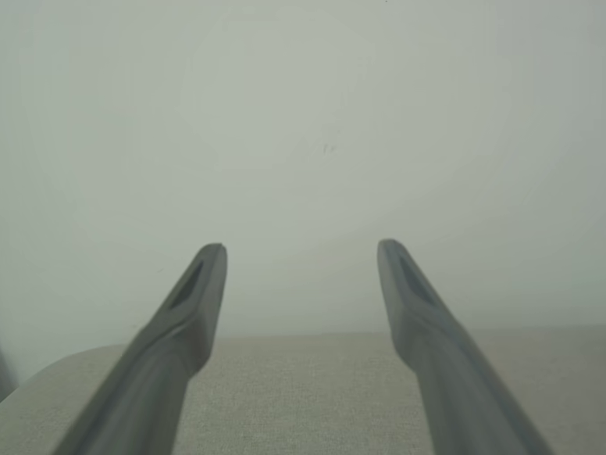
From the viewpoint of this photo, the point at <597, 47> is 58.6 cm away.
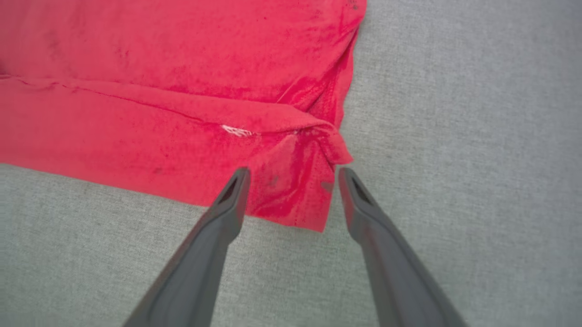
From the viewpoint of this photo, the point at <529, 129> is 15.5 cm away.
